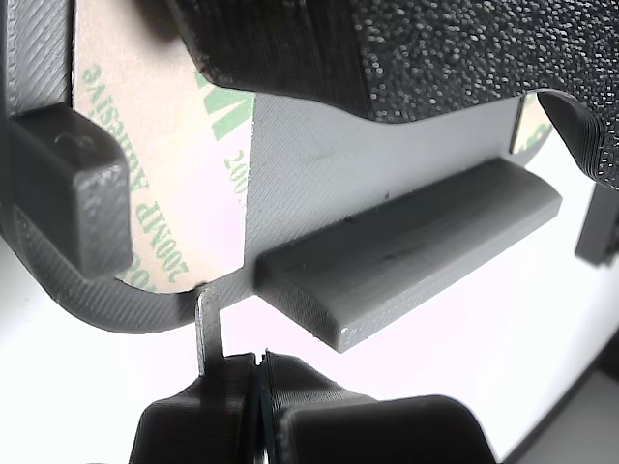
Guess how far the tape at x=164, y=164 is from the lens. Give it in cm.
9.1cm
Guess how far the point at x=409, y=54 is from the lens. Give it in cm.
6.3cm
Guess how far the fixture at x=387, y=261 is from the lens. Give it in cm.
12.3cm
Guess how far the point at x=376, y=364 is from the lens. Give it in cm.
29.9cm
